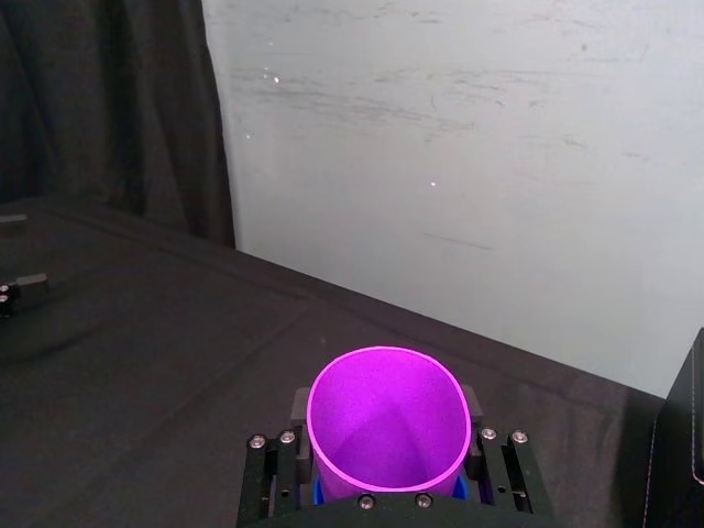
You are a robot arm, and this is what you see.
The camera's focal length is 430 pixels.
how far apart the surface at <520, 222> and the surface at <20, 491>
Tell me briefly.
Just about 63.2 cm.
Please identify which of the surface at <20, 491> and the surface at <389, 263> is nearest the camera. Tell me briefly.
Going with the surface at <20, 491>.
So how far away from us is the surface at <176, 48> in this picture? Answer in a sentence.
It's roughly 76.8 cm from the lens.
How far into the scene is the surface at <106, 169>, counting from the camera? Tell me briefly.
Maybe 78.7 cm.
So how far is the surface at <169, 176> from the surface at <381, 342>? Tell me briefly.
Around 64.4 cm, point to point.
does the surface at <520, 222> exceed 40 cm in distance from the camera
Yes
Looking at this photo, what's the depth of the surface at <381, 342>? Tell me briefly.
41.2 cm, roughly.
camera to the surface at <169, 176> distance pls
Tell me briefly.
Looks like 85.4 cm.
